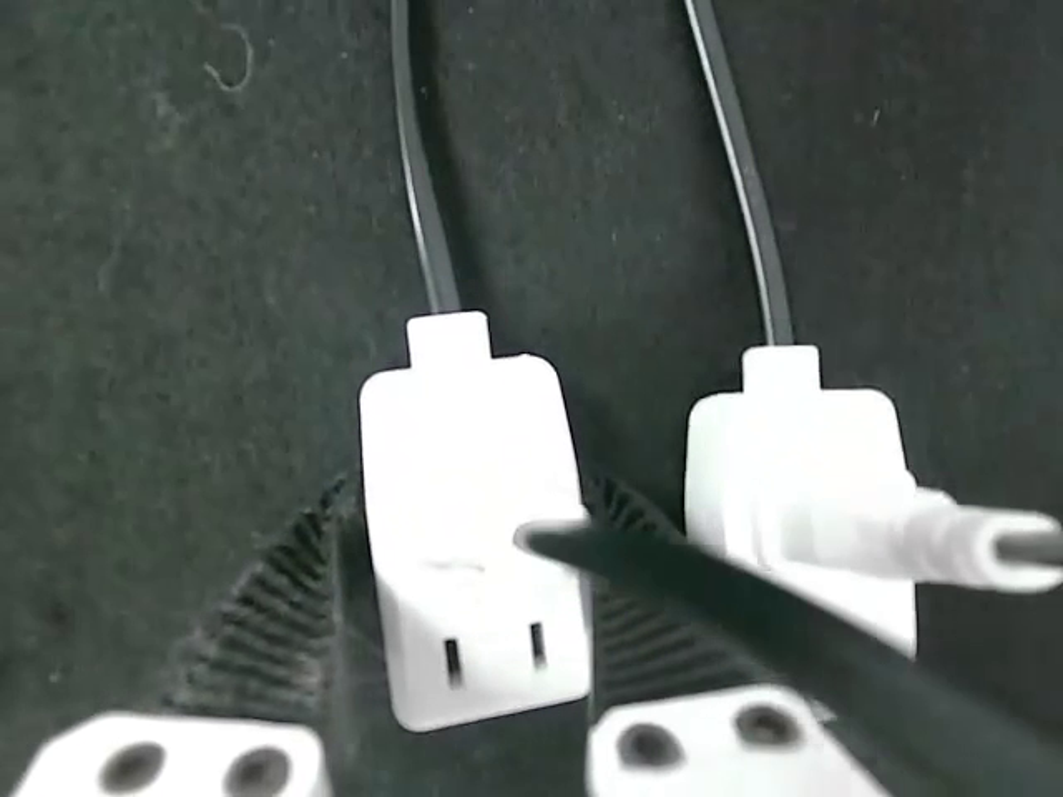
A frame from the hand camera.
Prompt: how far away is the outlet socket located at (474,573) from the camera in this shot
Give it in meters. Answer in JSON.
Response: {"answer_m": 0.099}

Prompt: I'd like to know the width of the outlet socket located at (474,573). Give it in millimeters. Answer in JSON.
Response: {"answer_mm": 28}

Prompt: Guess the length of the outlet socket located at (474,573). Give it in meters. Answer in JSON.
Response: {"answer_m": 0.053}

